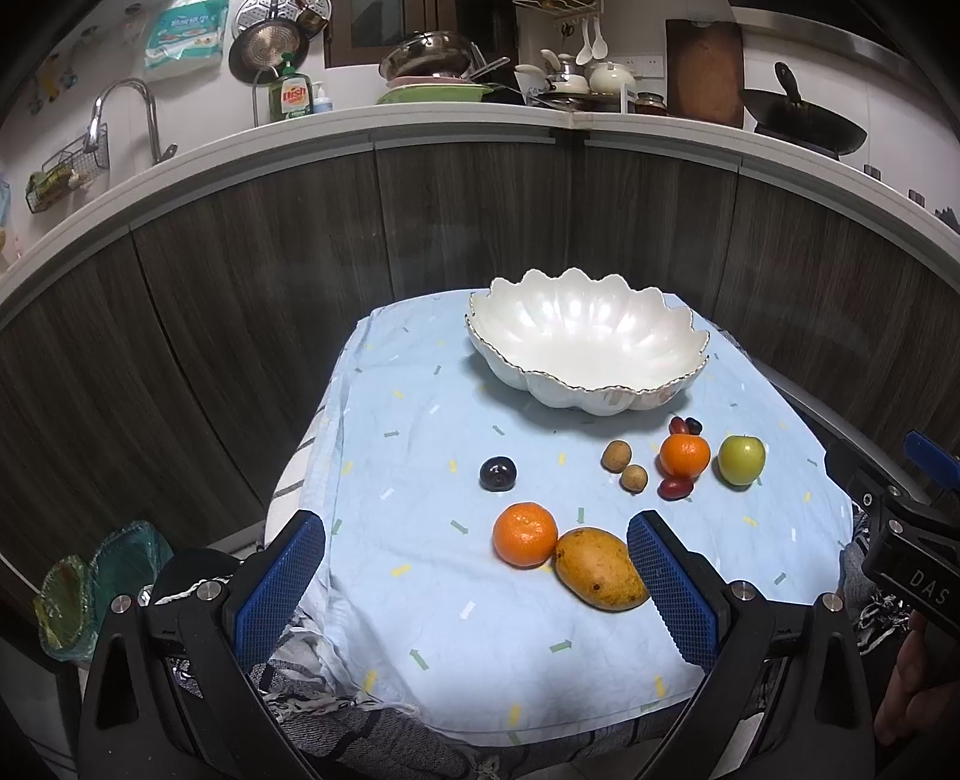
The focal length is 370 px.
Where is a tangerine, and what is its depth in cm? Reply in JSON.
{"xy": [525, 534], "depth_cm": 22.7}
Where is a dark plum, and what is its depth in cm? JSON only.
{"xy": [497, 473], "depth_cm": 28.7}
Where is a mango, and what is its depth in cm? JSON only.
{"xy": [600, 576], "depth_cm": 20.1}
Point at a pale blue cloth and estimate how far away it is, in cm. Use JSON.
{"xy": [420, 600], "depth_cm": 22.3}
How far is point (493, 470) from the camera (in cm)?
28.8
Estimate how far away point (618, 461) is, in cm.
29.5
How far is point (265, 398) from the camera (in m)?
0.581
